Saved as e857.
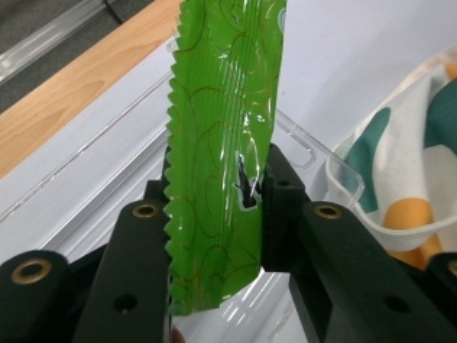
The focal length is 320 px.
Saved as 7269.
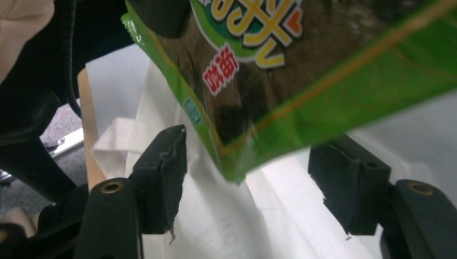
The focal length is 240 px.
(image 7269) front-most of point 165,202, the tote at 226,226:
point 165,202
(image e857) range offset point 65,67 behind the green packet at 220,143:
238 millimetres
